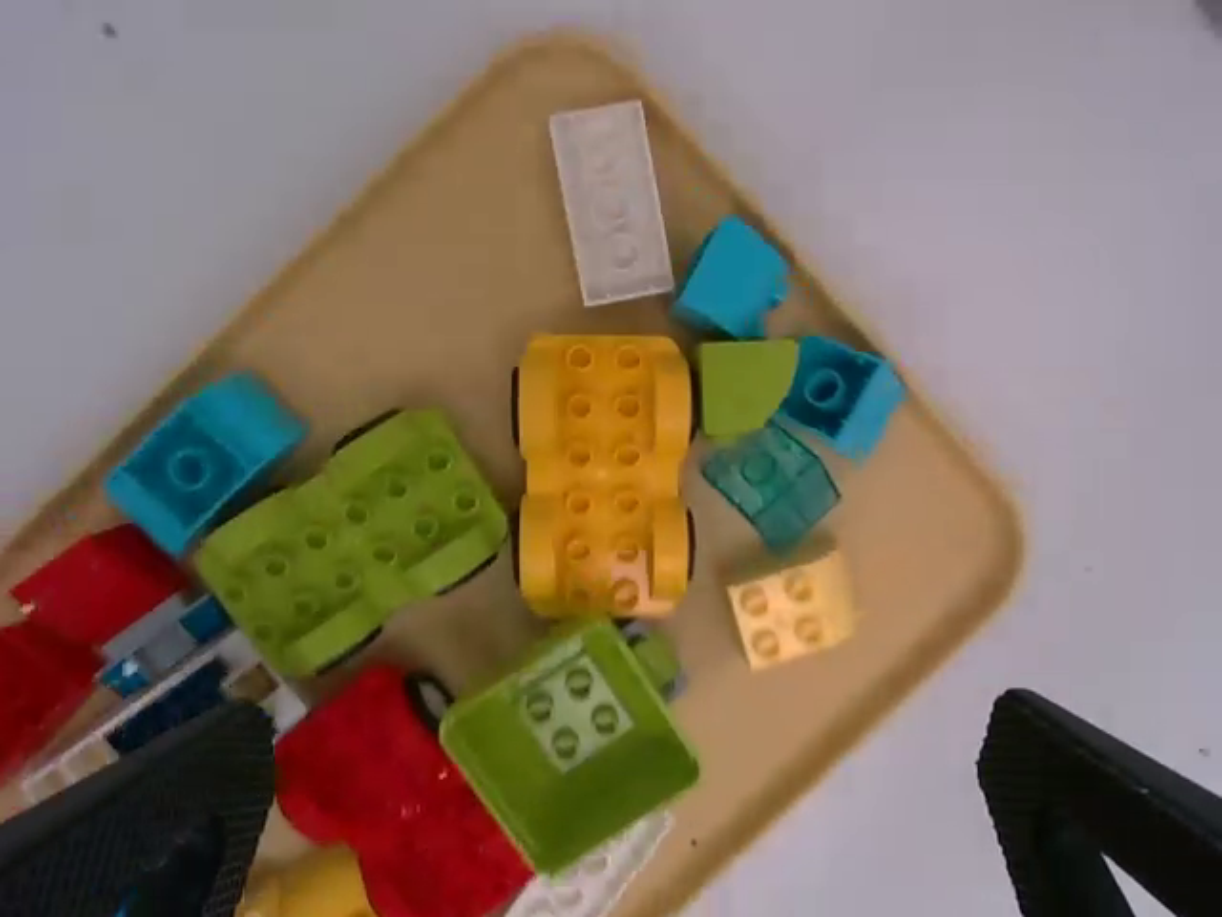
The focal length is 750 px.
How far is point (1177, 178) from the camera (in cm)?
28.9
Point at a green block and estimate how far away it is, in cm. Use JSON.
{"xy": [575, 736], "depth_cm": 25.7}
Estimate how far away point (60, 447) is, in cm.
26.4
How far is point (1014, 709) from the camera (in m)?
0.088
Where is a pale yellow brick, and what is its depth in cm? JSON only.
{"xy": [793, 608], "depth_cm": 26.9}
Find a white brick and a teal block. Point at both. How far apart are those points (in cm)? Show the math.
White brick: pixel (615, 201), depth ≈ 25.9 cm
Teal block: pixel (205, 461), depth ≈ 24.4 cm
Gap in the image plane ≈ 16.2 cm
Depth gap = 25.9 − 24.4 = 1.5 cm
Straight-line distance = √(gap in the image plane² + depth gap²) = √(16.2² + 1.5²) = 16.3 cm
